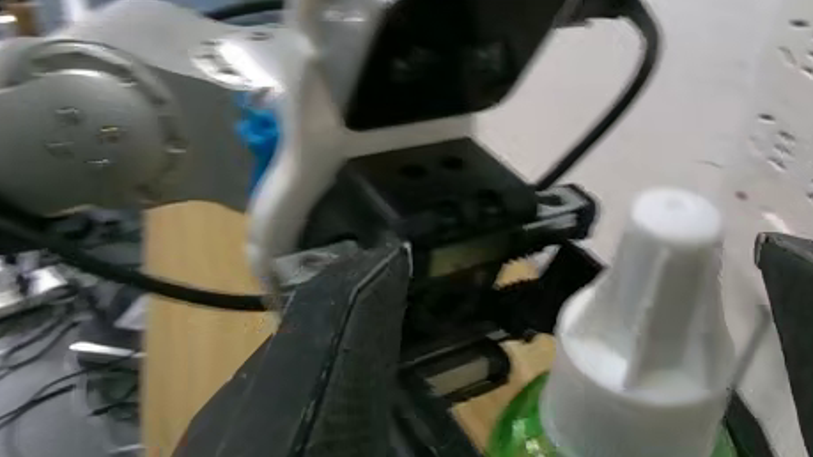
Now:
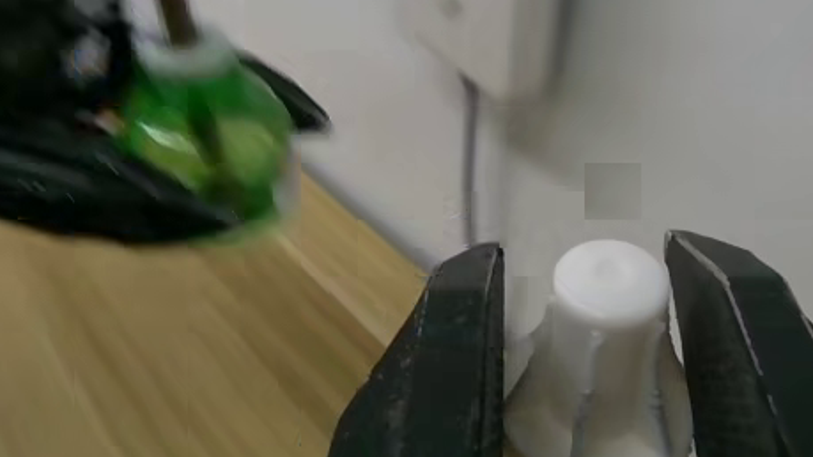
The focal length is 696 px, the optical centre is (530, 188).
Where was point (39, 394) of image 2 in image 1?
hidden
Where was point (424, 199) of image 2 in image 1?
hidden
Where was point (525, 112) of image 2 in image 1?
out of view
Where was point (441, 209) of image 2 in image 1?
hidden
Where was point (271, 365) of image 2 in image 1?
out of view
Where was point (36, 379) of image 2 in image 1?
hidden
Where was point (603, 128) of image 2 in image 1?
out of view
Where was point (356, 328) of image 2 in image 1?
out of view
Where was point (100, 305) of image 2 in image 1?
hidden
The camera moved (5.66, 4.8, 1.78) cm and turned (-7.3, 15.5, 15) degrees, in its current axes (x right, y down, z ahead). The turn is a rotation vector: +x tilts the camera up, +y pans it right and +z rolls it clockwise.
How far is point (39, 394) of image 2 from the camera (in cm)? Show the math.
Same point in image 1: hidden, so can't triangulate
Estimated depth ≈ 37.3 cm
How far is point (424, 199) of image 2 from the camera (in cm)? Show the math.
Same point in image 1: hidden, so can't triangulate
Estimated depth ≈ 44.6 cm
